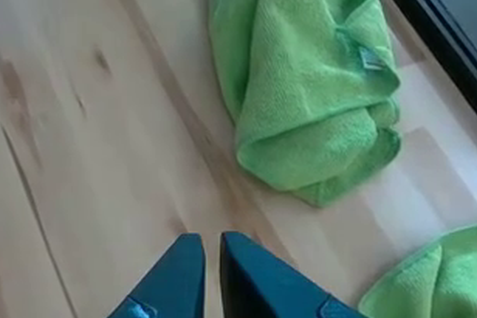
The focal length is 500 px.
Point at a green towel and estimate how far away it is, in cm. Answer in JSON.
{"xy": [308, 82], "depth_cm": 34.1}
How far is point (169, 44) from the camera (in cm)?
39.3
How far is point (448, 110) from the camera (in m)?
0.41
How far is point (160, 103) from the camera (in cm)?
36.9
